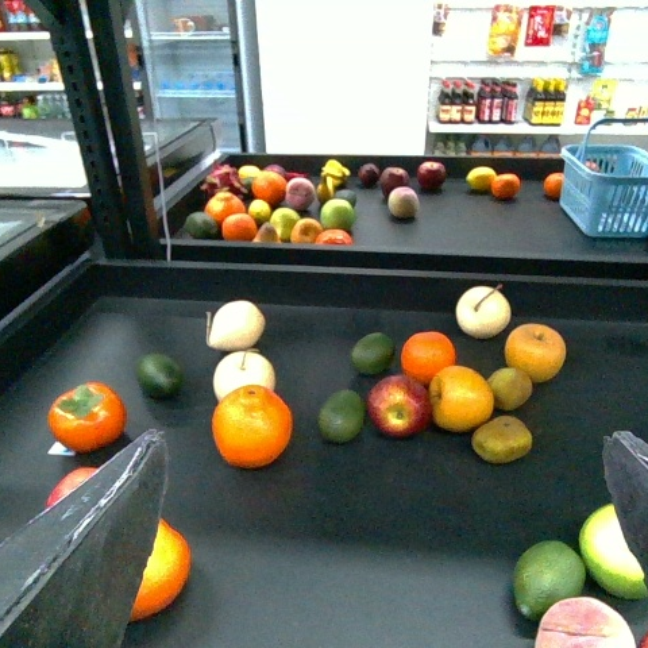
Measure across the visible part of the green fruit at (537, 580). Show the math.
Real size ≈ 7.4 cm
Edges: (514, 595), (579, 556)
Size in pixels = √((579 - 514)² + (595 - 556)²) = 76 px
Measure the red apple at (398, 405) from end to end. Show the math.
Real size ≈ 8.3 cm
Edges: (389, 376), (408, 435)
Size in pixels = √((408 - 389)² + (435 - 376)²) = 62 px
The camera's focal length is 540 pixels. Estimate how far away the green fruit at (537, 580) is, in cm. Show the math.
Depth = focal length × real size / size in pixels = 540 × 7.4 / 76 = 52.6 cm
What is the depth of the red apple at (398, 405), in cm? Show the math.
Depth = focal length × real size / size in pixels = 540 × 8.3 / 62 = 72.3 cm
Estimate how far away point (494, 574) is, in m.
0.547
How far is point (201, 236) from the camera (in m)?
1.417
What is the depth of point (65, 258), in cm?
109.3
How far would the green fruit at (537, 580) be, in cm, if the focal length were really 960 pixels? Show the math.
Depth = focal length × real size / size in pixels = 960 × 7.4 / 76 = 93.5 cm
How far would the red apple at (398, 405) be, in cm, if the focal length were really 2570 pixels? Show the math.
Depth = focal length × real size / size in pixels = 2570 × 8.3 / 62 = 344.0 cm
